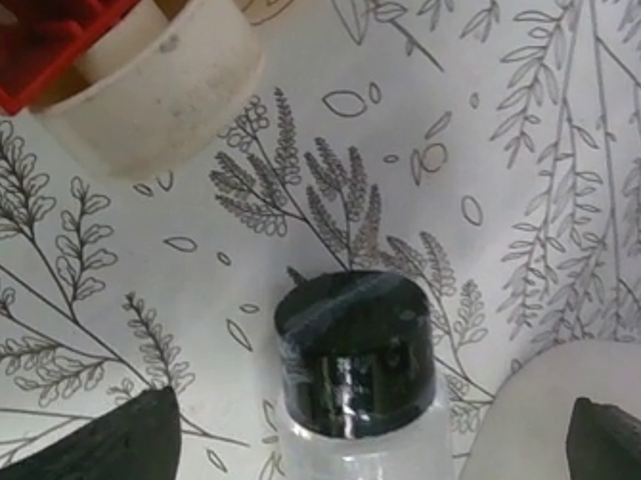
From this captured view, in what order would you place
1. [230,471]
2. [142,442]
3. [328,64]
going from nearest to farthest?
[142,442], [328,64], [230,471]

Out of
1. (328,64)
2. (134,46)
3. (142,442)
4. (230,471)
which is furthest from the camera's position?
(230,471)

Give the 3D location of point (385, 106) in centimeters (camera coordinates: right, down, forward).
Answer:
(1.3, -2.6, 16.2)

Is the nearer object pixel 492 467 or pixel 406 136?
pixel 406 136

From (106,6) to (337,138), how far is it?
0.07 meters

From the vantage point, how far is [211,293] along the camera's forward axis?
0.534ft

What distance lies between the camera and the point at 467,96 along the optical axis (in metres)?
0.17

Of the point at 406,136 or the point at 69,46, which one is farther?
the point at 406,136

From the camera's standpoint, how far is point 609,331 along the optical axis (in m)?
0.21

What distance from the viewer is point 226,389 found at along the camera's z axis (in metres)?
0.17

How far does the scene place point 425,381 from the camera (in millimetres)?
151

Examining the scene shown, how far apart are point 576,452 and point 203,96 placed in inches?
3.59

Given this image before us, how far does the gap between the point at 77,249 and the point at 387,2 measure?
0.234 ft

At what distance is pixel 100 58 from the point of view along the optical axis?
94mm

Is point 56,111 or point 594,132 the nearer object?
point 56,111

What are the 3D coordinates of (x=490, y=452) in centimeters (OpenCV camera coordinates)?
(4.3, 5.3, 20.0)

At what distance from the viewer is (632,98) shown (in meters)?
0.18

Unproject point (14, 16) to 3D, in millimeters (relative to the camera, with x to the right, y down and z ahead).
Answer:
(-33, -24, 94)

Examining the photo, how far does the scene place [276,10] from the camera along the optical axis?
0.15 m

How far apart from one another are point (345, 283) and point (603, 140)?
7.1 cm

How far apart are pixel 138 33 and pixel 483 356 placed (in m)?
0.13

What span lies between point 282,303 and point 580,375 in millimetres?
85

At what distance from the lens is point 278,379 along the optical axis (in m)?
0.18
